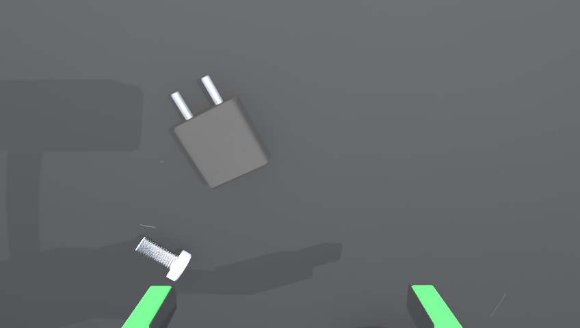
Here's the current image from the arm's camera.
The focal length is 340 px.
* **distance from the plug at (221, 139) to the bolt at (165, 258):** 3.6 inches
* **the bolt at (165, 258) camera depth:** 8.5 inches
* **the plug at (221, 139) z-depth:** 7.1 inches
